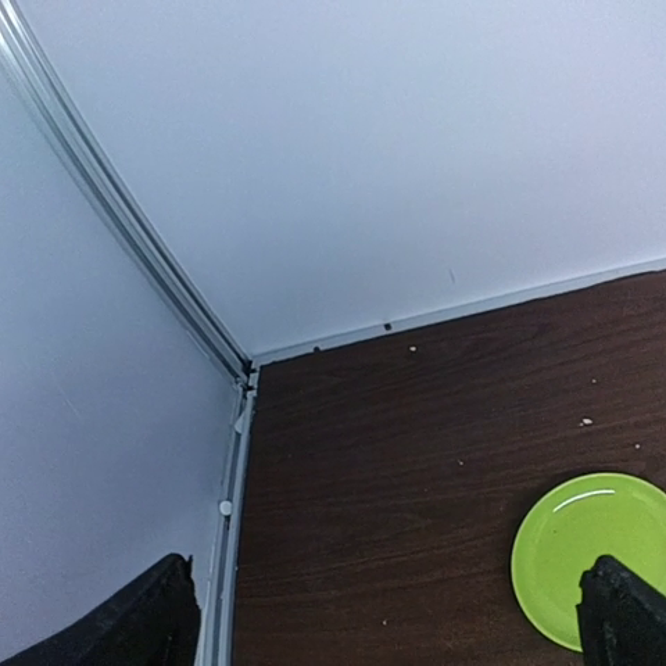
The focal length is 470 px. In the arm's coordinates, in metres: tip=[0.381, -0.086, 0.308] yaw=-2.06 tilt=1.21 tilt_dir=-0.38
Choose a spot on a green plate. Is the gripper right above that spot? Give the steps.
Green plate: pixel (591, 516)
Where the gripper would land: below the picture
Offset right in the picture ≈ 0.095 m
Offset up in the picture ≈ 0.114 m
Picture right, in the arm's axes = (cos(yaw), sin(yaw)) = (cos(-2.06), sin(-2.06)) = (-0.470, -0.883)
Picture up, in the arm's axes = (-sin(yaw), cos(yaw)) = (0.883, -0.470)
Move = offset right * picture right + offset up * picture up = 0.095 * (-0.470, -0.883) + 0.114 * (0.883, -0.470) = (0.056, -0.137) m
Target = tip + move = (0.381, -0.086) + (0.056, -0.137) = (0.437, -0.223) m
Length of the move = sqrt(0.056^2 + (-0.137)^2) = 0.148 m
Lined up (within 0.02 m)? 0.148 >= 0.02, so no
